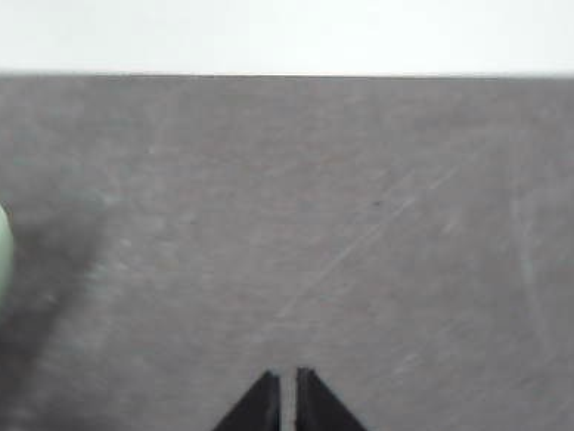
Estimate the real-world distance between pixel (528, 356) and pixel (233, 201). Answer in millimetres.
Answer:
225 millimetres
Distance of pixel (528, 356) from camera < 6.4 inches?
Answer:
No
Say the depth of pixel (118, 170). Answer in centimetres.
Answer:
51.2 centimetres
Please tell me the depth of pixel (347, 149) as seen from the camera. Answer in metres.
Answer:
0.549 metres
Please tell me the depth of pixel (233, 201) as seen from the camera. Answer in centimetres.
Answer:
46.8 centimetres
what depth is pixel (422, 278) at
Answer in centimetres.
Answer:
38.5 centimetres
